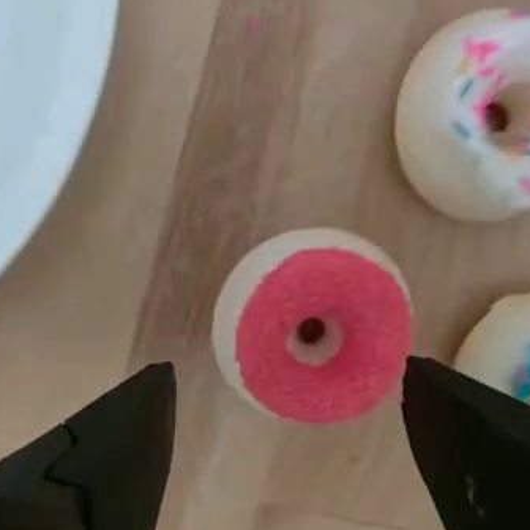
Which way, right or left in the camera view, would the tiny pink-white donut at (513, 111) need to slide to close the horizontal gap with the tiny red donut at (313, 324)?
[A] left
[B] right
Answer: [A]
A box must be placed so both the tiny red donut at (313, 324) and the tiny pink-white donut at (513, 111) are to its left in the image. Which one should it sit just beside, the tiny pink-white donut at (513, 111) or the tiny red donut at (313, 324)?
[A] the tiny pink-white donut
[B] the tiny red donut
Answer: [A]
